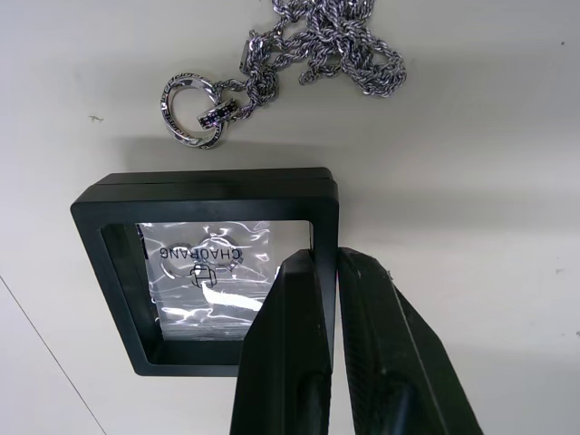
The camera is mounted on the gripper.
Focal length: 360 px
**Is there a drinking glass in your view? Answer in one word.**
No

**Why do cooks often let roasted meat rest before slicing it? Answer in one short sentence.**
Resting helps the meat keep more of its juices when it is cut.

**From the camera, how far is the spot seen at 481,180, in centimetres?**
10.5 cm

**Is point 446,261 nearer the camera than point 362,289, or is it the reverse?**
point 362,289

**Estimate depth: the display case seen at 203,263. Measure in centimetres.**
11.1 cm

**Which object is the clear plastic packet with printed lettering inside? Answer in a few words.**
The black rectangular frame

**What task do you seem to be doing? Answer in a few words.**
Gripping or moving a black frame

